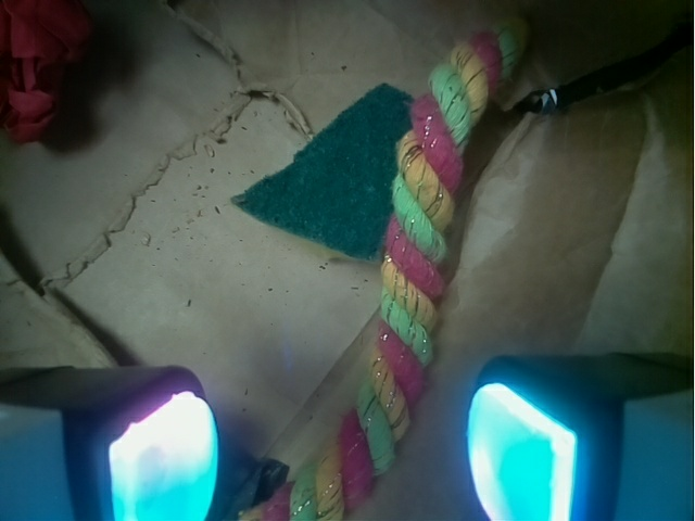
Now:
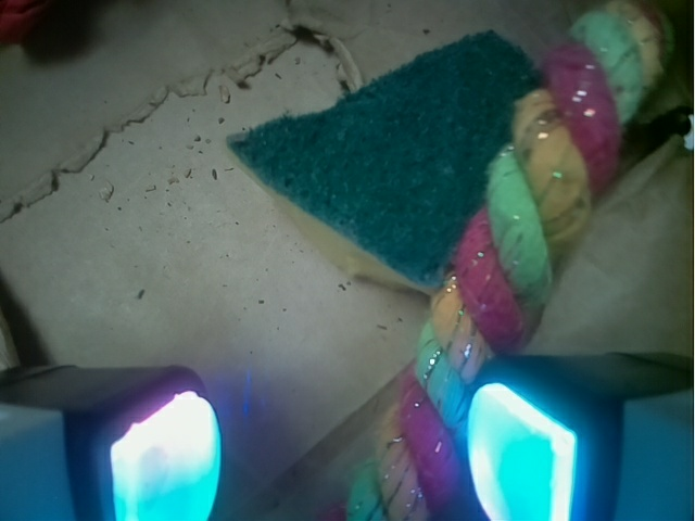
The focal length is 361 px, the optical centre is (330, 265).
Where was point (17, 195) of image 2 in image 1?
[83, 256]
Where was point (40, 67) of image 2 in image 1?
[68, 159]
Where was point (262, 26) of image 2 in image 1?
[223, 92]
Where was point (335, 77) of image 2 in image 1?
[284, 120]
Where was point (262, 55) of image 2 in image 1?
[229, 116]
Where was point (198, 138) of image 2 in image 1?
[199, 187]
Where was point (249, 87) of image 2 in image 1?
[225, 141]
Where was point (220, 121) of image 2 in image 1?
[211, 170]
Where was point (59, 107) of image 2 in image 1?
[93, 186]
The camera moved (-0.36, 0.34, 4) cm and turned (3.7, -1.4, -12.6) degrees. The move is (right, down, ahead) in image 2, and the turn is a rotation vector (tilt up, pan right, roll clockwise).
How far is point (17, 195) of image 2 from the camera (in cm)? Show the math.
In image 1: (83, 256)
Lens distortion: too large to triangulate
Depth ≈ 8.1 cm
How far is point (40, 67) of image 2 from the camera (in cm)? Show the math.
In image 1: (68, 159)
Lens distortion: too large to triangulate
Depth ≈ 8.6 cm
